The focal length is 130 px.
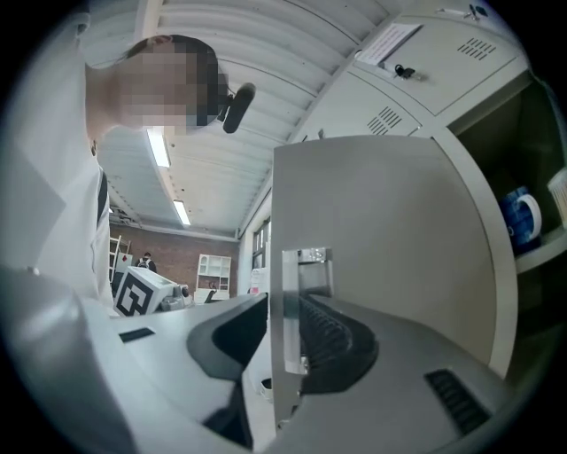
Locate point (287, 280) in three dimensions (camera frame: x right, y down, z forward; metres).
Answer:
(0.002, 0.047, 0.113)

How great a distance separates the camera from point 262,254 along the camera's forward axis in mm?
2971

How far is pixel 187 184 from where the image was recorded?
224.0 centimetres

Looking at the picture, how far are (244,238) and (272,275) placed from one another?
3.87m

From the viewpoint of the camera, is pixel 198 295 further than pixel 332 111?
Yes

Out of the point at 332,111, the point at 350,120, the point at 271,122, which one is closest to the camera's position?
the point at 350,120

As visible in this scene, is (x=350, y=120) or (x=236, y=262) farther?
(x=236, y=262)

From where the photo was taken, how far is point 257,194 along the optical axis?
104.43 inches

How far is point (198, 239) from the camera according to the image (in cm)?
396.6

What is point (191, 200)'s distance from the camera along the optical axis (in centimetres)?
272.5

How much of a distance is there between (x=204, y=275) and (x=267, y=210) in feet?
9.78

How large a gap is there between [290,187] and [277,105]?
1.68m

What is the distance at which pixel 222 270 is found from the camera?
3921mm

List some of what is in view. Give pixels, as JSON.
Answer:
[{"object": "open locker door", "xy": [390, 222]}]

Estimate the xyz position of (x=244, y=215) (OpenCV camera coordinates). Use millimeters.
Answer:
(-1112, -315, 3549)

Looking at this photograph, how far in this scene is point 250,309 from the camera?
80 millimetres

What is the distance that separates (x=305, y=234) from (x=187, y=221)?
3.75m

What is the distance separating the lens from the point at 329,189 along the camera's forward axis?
0.12 metres
